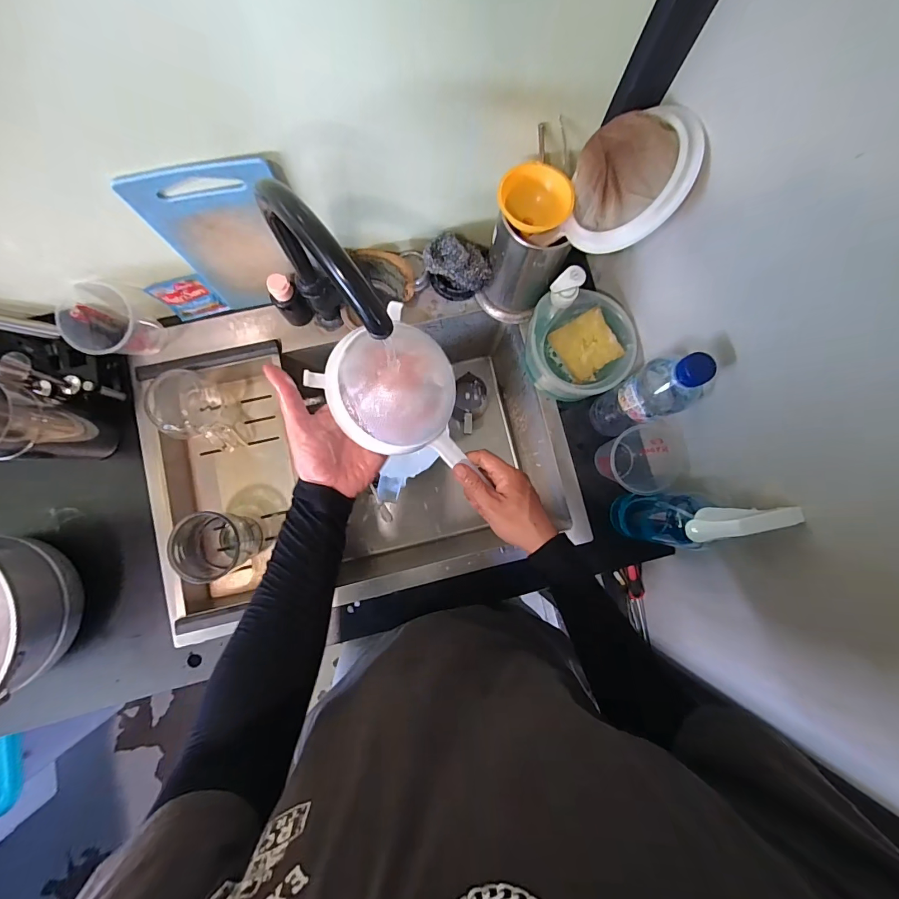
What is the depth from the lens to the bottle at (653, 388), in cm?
49.8
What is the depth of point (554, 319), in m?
0.539
